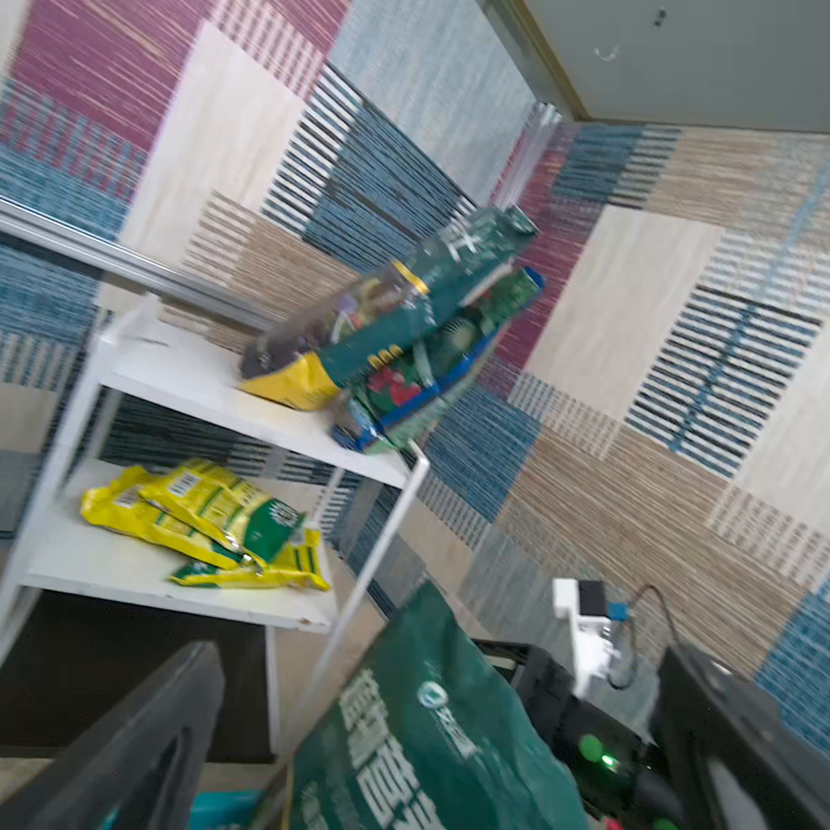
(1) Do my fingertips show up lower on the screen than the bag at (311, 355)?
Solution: Yes.
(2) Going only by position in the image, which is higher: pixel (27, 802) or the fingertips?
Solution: In the image, the fingertips appear higher than pixel (27, 802).
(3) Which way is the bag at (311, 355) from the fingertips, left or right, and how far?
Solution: 12.2 centimeters left, more or less.
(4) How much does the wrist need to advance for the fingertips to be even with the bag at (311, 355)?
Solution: About 34.0 centimeters, forward only.
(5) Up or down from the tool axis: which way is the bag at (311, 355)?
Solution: Move down.
